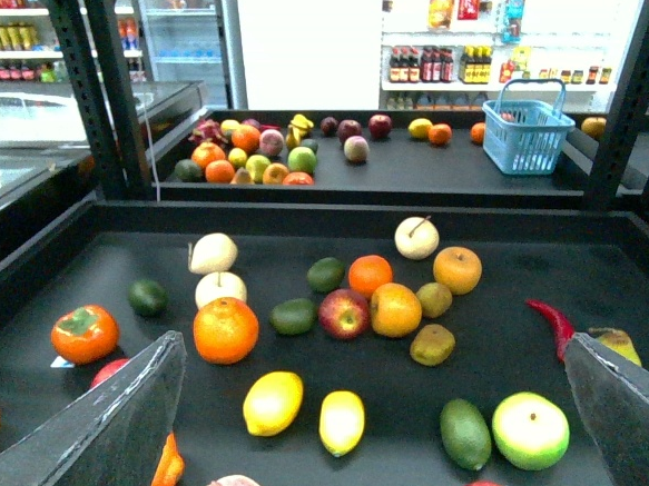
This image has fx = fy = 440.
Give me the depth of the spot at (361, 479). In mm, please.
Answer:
510
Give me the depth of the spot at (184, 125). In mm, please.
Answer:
1584
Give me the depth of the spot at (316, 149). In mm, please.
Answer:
1519
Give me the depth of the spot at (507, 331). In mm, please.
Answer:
718
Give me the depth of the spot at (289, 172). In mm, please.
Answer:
1259
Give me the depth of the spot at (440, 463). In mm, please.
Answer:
522
